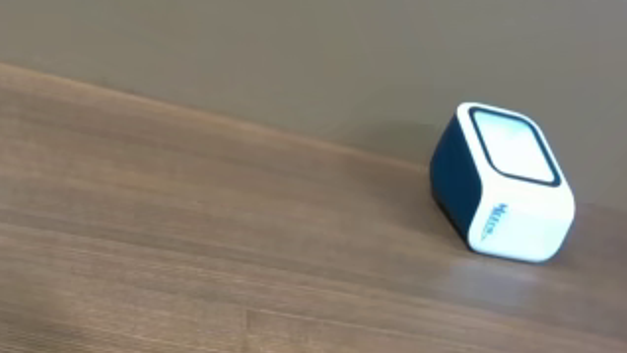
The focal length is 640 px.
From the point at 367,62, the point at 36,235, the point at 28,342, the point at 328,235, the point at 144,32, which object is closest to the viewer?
the point at 28,342

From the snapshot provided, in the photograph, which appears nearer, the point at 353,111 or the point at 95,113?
the point at 95,113

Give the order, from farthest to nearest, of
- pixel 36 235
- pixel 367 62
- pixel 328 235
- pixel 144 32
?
pixel 367 62
pixel 144 32
pixel 328 235
pixel 36 235

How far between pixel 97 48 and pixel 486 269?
38.9 cm

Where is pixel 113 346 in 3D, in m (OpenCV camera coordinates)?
(-0.104, 0.089, 0.322)

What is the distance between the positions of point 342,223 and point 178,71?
21.7 centimetres

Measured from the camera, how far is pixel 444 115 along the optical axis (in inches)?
26.39

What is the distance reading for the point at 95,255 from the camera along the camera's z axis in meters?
0.378

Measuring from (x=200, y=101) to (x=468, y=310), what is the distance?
309 millimetres

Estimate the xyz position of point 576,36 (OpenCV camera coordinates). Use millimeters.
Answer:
(242, -131, 651)

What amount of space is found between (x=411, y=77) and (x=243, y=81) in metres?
0.162

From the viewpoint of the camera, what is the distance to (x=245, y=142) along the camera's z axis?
1.933 feet

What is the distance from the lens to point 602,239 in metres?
0.681

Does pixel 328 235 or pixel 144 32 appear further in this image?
pixel 144 32

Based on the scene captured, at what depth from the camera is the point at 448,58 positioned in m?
0.640

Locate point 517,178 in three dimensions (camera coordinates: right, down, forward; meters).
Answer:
(0.162, 0.002, 0.559)

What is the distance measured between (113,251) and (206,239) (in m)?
0.070

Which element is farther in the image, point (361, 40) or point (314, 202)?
point (361, 40)

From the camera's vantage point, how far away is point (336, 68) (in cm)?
62.5

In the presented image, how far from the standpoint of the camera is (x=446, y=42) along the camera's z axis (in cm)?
63.2

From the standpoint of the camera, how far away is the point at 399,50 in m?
0.627

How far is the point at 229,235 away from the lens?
17.77 inches

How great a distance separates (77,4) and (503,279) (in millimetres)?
429
